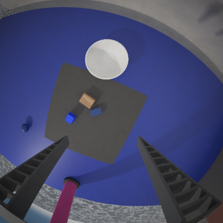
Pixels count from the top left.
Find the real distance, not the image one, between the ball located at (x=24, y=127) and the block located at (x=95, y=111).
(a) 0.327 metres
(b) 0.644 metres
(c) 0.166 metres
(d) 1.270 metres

a

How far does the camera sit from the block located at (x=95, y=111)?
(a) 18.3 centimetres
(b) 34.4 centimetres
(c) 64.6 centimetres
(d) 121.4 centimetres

b

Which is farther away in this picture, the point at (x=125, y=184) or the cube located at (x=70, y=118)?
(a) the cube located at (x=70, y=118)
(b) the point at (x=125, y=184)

b

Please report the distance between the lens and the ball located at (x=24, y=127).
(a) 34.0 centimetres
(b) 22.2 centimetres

a

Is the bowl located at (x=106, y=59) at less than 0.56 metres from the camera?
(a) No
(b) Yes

b

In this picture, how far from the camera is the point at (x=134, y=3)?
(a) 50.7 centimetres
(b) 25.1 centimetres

b

